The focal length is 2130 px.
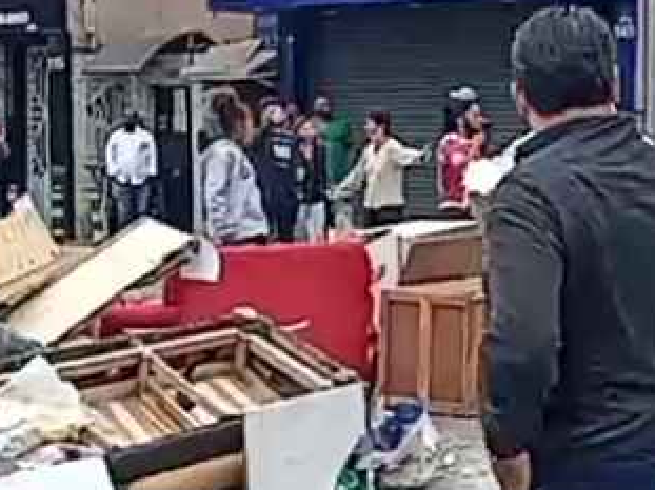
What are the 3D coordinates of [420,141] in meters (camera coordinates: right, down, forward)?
(0.99, -1.11, 22.97)

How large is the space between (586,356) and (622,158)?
389 mm

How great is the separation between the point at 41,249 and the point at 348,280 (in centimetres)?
157

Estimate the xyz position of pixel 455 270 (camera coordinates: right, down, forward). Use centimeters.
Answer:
(68, 13, 1141)

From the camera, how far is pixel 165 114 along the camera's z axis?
83.2 ft

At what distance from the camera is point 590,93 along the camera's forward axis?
162 inches

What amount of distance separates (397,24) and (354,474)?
14.8 meters

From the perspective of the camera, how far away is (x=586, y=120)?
4.11 meters

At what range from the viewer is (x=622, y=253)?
4.02 metres

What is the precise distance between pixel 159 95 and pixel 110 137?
2261mm

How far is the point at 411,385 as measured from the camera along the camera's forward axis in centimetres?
1064

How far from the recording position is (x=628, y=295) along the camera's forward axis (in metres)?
4.03

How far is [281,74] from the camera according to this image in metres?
24.2

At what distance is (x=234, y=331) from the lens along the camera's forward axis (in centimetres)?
921

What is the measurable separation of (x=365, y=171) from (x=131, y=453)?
1144 centimetres

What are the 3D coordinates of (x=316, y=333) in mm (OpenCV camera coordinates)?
(-54, 436, 10523)

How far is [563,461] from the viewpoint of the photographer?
3.99 metres
